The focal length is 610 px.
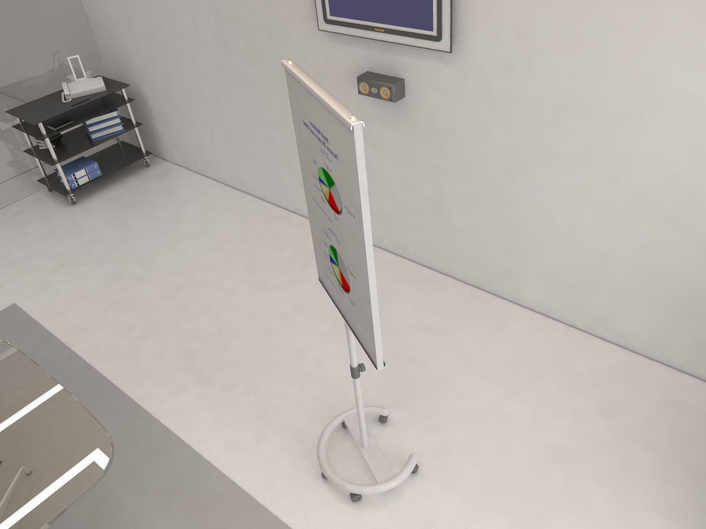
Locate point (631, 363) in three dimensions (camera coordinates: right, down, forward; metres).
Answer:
(1.67, 0.59, 3.67)

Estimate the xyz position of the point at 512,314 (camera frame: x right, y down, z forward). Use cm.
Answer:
(107, 33, 410)

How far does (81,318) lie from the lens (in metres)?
4.48

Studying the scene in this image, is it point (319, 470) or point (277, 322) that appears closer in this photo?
point (319, 470)

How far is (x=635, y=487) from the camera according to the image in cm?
304

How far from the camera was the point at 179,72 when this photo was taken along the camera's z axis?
17.7 ft

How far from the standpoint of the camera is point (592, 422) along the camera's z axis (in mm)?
3366

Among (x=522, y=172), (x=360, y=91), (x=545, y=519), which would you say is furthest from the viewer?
(x=360, y=91)

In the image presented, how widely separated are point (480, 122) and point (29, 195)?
466 centimetres

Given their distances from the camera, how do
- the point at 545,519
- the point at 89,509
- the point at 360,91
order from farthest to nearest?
the point at 360,91 → the point at 89,509 → the point at 545,519

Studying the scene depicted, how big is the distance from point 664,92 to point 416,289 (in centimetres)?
208

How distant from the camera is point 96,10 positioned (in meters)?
5.74

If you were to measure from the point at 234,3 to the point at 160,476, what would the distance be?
3260 millimetres

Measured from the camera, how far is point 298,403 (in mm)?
3665

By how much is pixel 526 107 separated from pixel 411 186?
1.10 m

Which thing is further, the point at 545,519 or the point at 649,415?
the point at 649,415

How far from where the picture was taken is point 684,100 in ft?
9.20

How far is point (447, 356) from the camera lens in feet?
12.6

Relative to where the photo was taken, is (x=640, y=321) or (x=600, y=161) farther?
(x=640, y=321)

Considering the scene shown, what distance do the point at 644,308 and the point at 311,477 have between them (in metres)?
2.11

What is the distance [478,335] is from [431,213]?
90 centimetres

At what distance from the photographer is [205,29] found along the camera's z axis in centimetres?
483

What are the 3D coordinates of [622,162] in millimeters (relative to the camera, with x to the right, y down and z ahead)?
(1389, -525, 3154)
